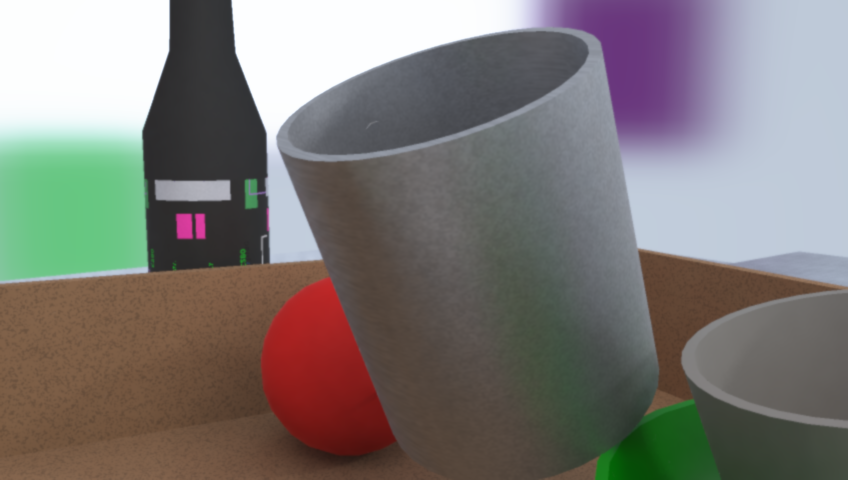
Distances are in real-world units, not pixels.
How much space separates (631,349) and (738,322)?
3.5cm

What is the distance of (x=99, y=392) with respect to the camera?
1.073 ft

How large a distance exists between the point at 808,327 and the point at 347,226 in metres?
0.131

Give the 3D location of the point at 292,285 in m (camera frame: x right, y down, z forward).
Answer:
(-0.063, 0.022, 0.362)

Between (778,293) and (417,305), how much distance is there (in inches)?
8.88

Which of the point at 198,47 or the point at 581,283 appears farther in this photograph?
the point at 198,47

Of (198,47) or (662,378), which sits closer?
(198,47)

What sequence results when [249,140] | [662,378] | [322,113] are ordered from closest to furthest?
[322,113] → [249,140] → [662,378]

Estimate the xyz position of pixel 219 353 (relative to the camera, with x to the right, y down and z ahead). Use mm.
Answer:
(-95, 53, 349)

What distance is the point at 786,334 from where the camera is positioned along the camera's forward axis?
20.7 cm

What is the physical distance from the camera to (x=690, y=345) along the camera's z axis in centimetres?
19.1

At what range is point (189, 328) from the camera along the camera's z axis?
0.341m

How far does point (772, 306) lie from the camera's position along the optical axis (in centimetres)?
20.6

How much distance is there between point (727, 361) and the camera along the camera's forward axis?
0.655 ft

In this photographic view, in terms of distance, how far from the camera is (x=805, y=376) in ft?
0.678

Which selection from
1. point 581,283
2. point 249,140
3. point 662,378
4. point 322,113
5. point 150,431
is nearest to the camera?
point 581,283

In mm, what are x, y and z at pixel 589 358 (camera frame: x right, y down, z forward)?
(40, 28, 181)

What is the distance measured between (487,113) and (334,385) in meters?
0.121

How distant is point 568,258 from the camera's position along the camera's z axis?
0.551ft

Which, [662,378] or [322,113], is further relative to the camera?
[662,378]

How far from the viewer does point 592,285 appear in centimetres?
17.4

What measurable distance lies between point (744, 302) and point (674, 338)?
49mm

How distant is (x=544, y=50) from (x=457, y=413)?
0.100 meters
